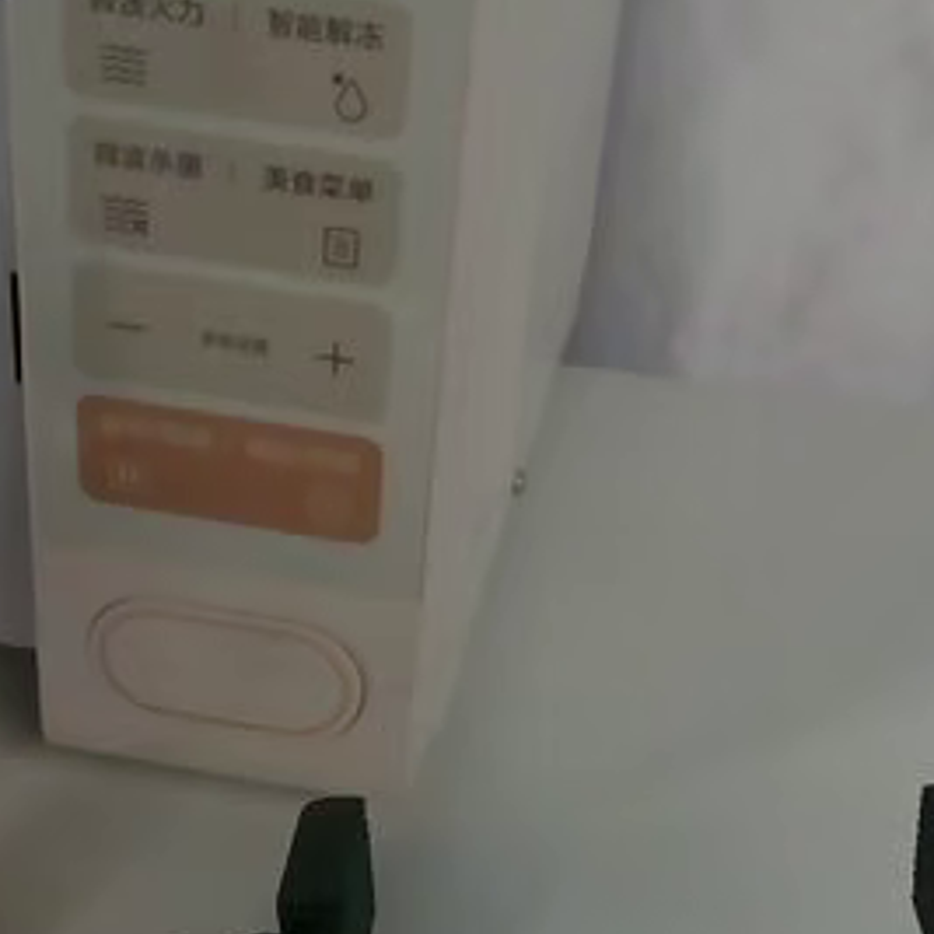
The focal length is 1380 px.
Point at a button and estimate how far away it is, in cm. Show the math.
Location: (155, 330)
Opposite edges: (76, 316), (387, 365)
Span in pixels = sqrt((387 - 76)^2 + (365 - 316)^2) = 315 px
Physical span: about 5.7 cm
Distance from the camera = focal length * physical span / span in pixels = 1380 * 5.7 / 315 = 25.0 cm
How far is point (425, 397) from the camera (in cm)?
24.8
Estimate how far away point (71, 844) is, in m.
0.281
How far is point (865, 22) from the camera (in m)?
0.553
